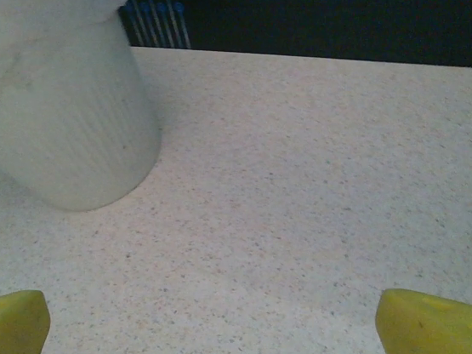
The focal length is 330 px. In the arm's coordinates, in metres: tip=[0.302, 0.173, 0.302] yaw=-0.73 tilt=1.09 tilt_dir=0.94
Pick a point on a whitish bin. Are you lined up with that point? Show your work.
Whitish bin: at (59, 120)
Where the gripper would land, going straight down: below the picture
Offset right in the picture ≈ -0.178 m
Offset up in the picture ≈ 0.226 m
Picture right, in the arm's axes = (cos(yaw), sin(yaw)) = (cos(-0.73), sin(-0.73)) = (0.745, -0.667)
Picture up, in the arm's axes = (-sin(yaw), cos(yaw)) = (0.667, 0.745)
Move = offset right × picture right + offset up × picture up = -0.178 × (0.745, -0.667) + 0.226 × (0.667, 0.745) = (0.018, 0.287) m
Target = tip + move = (0.302, 0.173) + (0.018, 0.287) = (0.320, 0.460) m
Distance to move = √(0.018² + 0.287²) = 0.288 m
Lined up (within 0.02 m)? 0.288 ≥ 0.02, so no
